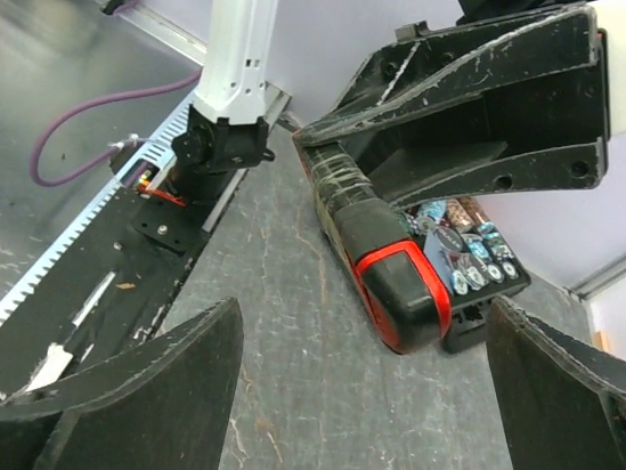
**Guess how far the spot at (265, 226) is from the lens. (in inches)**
It's 27.0 in away.

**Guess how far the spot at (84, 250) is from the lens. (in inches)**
It's 21.7 in away.

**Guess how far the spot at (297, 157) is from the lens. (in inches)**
It's 31.6 in away.

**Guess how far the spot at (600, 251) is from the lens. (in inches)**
It's 36.7 in away.

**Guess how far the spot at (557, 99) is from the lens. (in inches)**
It's 7.9 in away.

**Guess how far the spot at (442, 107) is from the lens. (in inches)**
It's 7.7 in away.

